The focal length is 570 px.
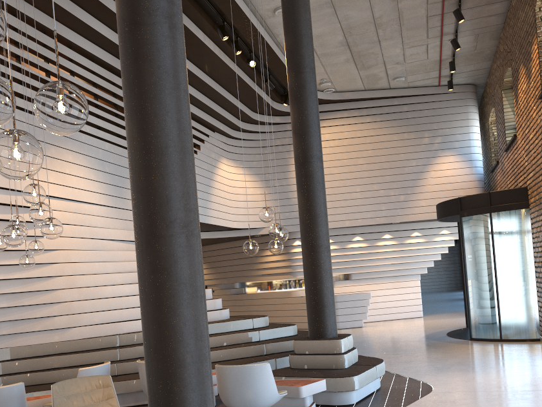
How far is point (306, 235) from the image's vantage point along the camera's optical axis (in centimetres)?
735

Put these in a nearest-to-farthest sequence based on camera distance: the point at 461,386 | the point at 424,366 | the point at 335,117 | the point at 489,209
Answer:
the point at 461,386, the point at 424,366, the point at 489,209, the point at 335,117

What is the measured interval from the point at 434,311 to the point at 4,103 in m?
18.0

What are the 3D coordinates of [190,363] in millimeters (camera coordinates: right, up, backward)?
(-438, -862, -2993)

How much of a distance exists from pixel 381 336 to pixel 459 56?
21.5 ft

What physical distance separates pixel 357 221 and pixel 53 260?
30.5 feet

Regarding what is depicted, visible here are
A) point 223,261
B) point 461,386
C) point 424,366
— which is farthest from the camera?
point 223,261

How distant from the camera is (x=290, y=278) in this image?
16.5 m

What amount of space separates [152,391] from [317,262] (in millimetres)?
4448

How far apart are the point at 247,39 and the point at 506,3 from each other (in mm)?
4743

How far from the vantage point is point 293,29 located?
7660 millimetres

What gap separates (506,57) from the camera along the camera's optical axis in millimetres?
11991

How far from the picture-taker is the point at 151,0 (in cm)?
323

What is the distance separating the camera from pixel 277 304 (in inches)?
645

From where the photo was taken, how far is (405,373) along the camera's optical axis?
8.07 metres

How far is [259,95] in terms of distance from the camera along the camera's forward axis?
1364cm

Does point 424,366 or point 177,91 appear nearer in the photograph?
point 177,91

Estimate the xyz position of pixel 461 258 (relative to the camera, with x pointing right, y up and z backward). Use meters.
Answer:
(4.39, -1.27, -13.23)

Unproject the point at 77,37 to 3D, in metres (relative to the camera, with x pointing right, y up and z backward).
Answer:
(-2.89, 2.45, -8.76)

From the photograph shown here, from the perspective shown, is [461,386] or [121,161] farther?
[121,161]

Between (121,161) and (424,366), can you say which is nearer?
(424,366)

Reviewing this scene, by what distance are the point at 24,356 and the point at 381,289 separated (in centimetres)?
1146

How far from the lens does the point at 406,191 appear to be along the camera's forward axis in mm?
15304
